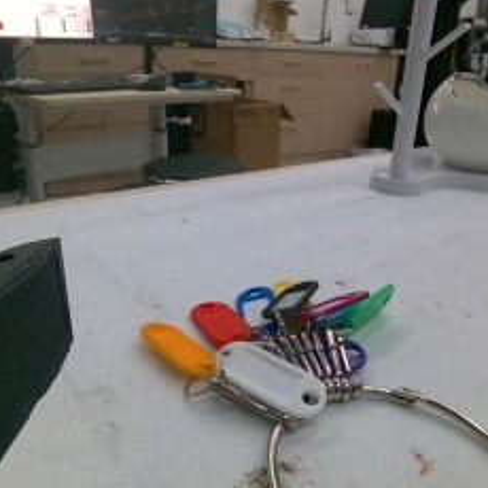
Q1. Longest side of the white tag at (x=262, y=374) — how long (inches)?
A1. 1.9 inches.

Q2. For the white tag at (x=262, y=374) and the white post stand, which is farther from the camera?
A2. The white post stand.

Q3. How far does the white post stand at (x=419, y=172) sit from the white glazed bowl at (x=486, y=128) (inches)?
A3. 3.3 inches.

